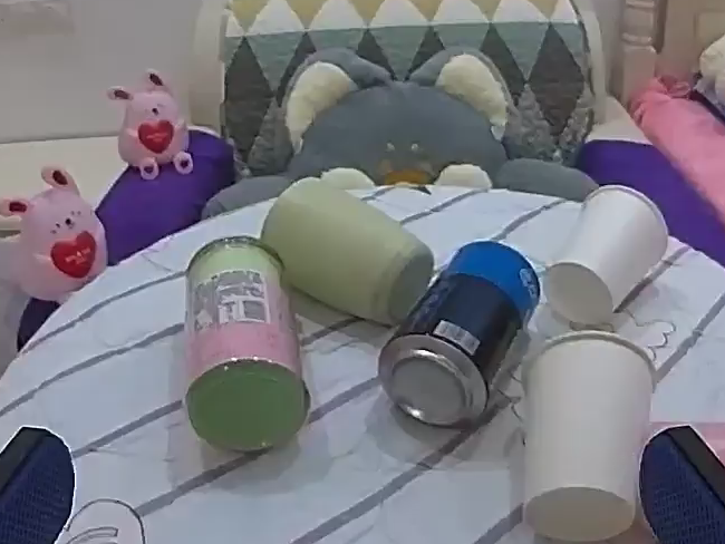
> To get the pink-green can near (244, 343) to the horizontal middle of the wrist-camera image, which way does it need to be moved sideways? Answer in JSON.
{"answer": "right"}
> Up or down in the image: which way must the blue can near (463, 332) move to reach the grey cat cushion near (395, 137)? Answer in JSON.
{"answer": "up"}
> Looking at the picture, would you say the blue can near (463, 332) is left or right of the green cup? Answer in JSON.
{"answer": "right"}
> The grey cat cushion near (395, 137) is where the pink-green can near (244, 343) has to end up. Which way does it move, left or right? Answer in JSON.
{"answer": "right"}
> Which direction on screen, down or up, brings the grey cat cushion near (395, 137) to the pink-green can near (244, 343)? Answer in JSON.
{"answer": "down"}
> To get the pink-green can near (244, 343) over to the grey cat cushion near (395, 137), would it have to move closer to the camera or farther from the camera? Answer in JSON.
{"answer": "farther"}
